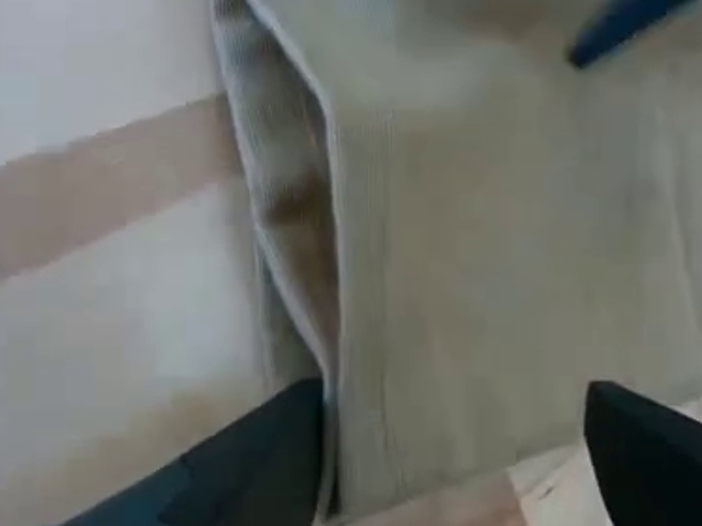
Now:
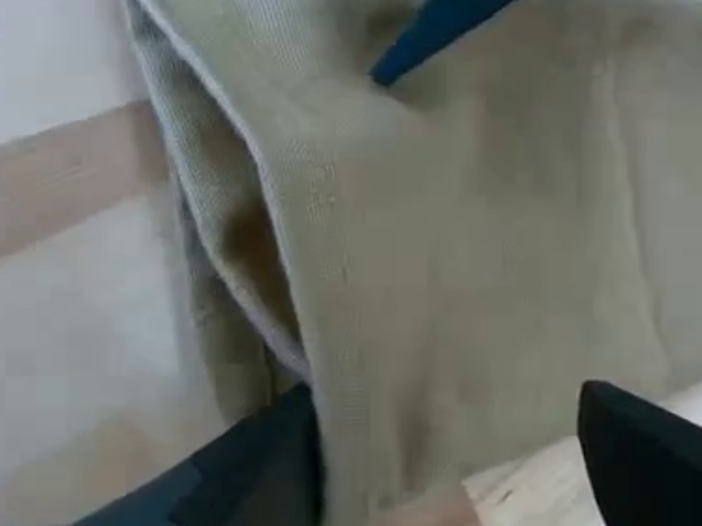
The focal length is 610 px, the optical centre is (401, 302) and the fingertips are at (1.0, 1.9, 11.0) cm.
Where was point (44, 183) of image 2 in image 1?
[127, 173]
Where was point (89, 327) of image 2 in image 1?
[159, 314]
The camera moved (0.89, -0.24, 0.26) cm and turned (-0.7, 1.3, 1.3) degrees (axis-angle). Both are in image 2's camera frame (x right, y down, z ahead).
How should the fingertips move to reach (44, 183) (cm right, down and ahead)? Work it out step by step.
Match in image 1: (127, 173)
Lens distortion: small
With the camera's turn undone = (127, 173) rotated by (0.7, -1.3, -1.3) degrees = (106, 170)
Parallax in x = 106 − 44 = 62 px
Pixels from centre = 106 − 401 = -295 px
Depth = (focal length × move right − pixels from centre × move ahead) ÷ parallax = (610 × 0.89 − (-295) × 0.26) ÷ 62 = (542.9 − (-76.7)) ÷ 62 = 619.6 ÷ 62 = 10.0 cm
Right of the camera = (x − centre x) × depth ÷ focal length = (44 − 401) × 10.0 ÷ 610 = -5.9 cm
Down from the camera = (y − centre y) × depth ÷ focal length = (183 − 302) × 10.0 ÷ 610 = -2.0 cm
Offset = (right, down, depth) − fingertips = (-5.9, -2.0, 10.0) − (1.0, 1.9, 11.0) = (-6.9, -3.9, -1.0) cm
Between the fingers? no
